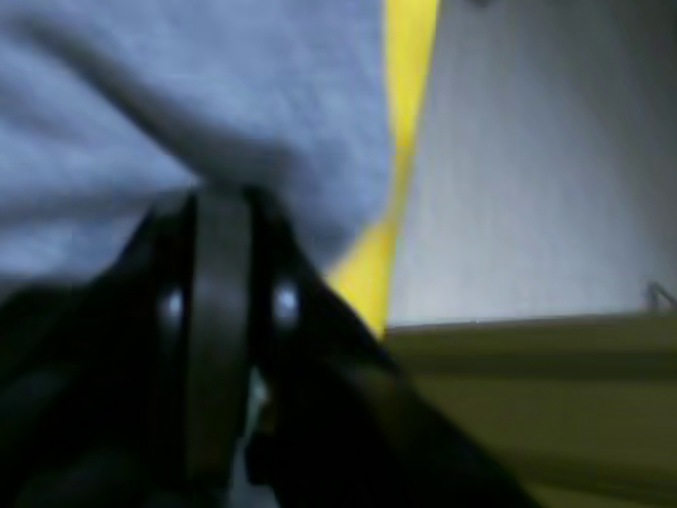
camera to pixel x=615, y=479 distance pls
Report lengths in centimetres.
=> 20.5 cm.
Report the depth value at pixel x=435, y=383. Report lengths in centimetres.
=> 27.4 cm.
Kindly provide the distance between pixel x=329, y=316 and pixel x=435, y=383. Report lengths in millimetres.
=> 189 mm.
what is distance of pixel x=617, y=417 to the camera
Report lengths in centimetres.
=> 20.9 cm.
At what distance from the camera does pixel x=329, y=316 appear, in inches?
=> 3.7 in.
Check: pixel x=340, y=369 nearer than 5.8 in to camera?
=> Yes.
